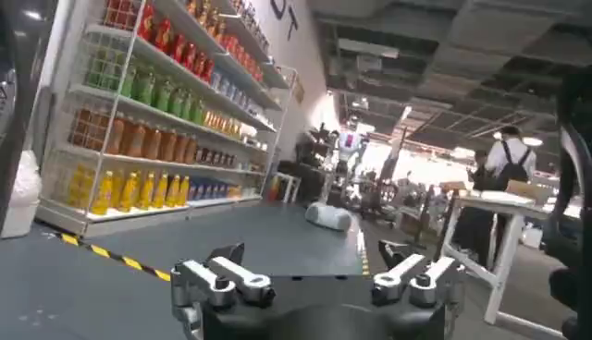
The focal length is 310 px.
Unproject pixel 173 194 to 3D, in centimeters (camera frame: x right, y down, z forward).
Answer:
(-93.4, 13.6, 225.9)

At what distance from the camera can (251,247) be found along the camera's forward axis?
2.309m

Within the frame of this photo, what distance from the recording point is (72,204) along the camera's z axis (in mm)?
1547

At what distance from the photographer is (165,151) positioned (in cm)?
192.1

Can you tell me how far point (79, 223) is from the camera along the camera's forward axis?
1.537 meters

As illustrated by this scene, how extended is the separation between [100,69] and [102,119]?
0.237m

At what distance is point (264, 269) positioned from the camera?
1871 millimetres

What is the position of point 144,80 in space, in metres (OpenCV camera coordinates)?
(-0.831, -0.510, 1.631)

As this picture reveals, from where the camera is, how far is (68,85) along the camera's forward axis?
1.405 m

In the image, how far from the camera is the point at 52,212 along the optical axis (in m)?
1.526

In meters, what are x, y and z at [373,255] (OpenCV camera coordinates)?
(0.792, 0.855, 3.297)

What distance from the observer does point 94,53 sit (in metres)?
1.436

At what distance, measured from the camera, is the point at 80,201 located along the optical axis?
1.553m
